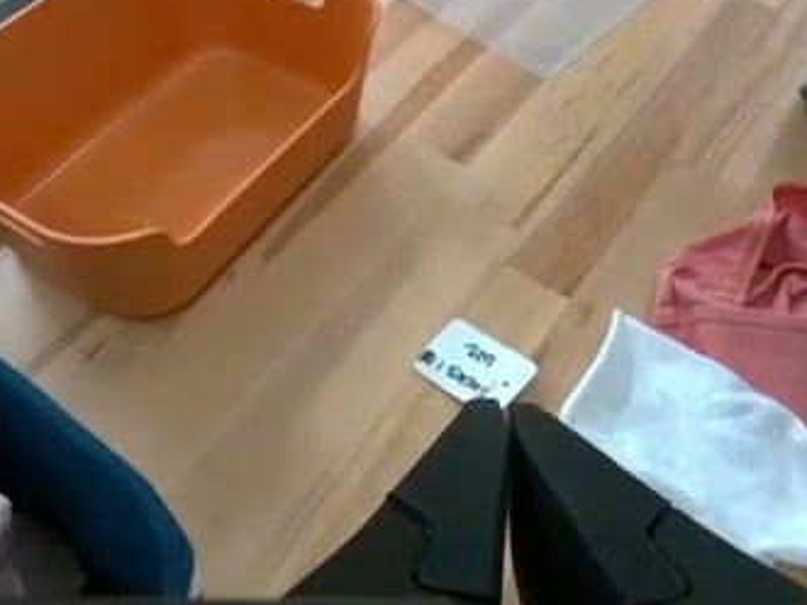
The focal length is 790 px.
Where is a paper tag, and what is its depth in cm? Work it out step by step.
Pixel: (476, 364)
Edges: (430, 343), (519, 394)
Apparent span = √((519 − 430)² + (394 − 343)²) = 103 px
Real span ≈ 4.9 cm
Distance from the camera = focal length × real span / apparent span = 790 × 4.9 / 103 = 37.6 cm
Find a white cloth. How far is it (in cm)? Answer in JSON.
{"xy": [742, 462], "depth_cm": 33.3}
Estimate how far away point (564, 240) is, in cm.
41.6
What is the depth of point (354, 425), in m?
0.355
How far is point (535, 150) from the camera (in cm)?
45.2
